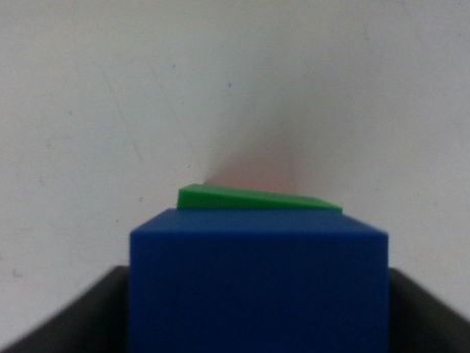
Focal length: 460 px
> Please report the distance between the fingertips and the blue cube @ 257,296.
approximately 15 mm
> Find: distance between gripper tips and the green cube @ 255,198.
approximately 99 mm
